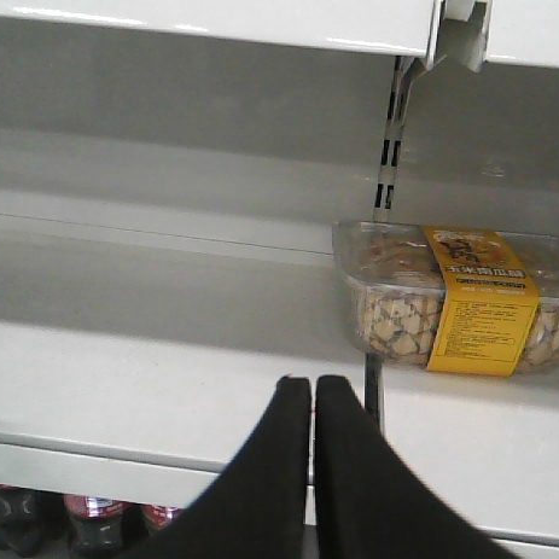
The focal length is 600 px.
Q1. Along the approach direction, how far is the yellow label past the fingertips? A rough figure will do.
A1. Approx. 33 centimetres.

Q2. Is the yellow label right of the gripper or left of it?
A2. Right.

